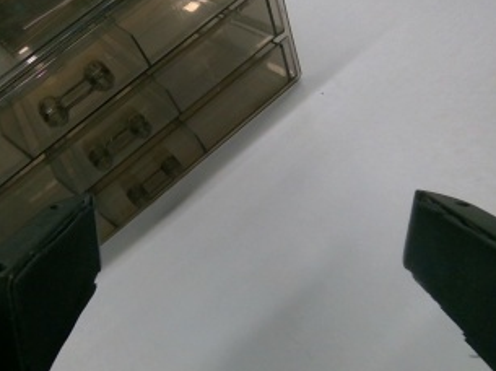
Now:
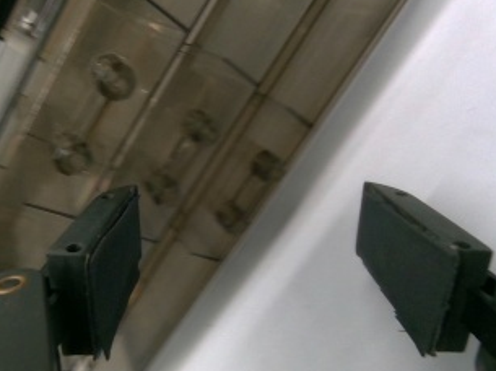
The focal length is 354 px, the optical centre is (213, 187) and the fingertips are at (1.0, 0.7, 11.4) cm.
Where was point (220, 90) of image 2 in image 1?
[156, 110]
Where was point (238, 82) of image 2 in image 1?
[169, 108]
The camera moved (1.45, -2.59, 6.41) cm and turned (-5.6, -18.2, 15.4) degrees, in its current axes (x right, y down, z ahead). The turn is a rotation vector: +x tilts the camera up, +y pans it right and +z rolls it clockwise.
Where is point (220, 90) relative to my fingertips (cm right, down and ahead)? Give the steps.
In image 1: (156, 110)
Lens distortion: small
Without the rotation = (156, 110) rotated by (5.6, 18.2, -15.4) degrees = (245, 77)
Shift in x = 245 - 220 = 25 px
Pixels from centre = 245 - 213 = 32 px
Depth = (focal length * move right - pixels from centre * move ahead) / shift = (354 * 1.45 - 32 * 6.41) / 25 = (513.3 - 205.12) / 25 = 308.18 / 25 = 12.3 cm
Right of the camera = (x - centre x) * depth / focal length = (220 - 213) * 12.3 / 354 = 0.2 cm
Down from the camera = (y - centre y) * depth / focal length = (90 - 187) * 12.3 / 354 = -3.4 cm
From the fingertips = (right, down, depth) - fingertips = (0.2, -3.4, 12.3) - (1.0, 0.7, 11.4) = (-0.8, -4.1, 0.9) cm
Between the fingers? no
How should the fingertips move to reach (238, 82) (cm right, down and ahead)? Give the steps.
In image 1: (169, 108)
Lens distortion: small, but the point shifts too little to triangulate reliably
Depth by eye: about 12.2 cm
Right of the camera = (x - centre x) * depth / focal length = (238 - 213) * 12.2 / 354 = 0.9 cm
Down from the camera = (y - centre y) * depth / focal length = (82 - 187) * 12.2 / 354 = -3.6 cm
From the fingertips = (right, down, depth) - fingertips = (0.9, -3.6, 12.2) - (1.0, 0.7, 11.4) = (-0.1, -4.3, 0.8) cm
Between the fingers? no
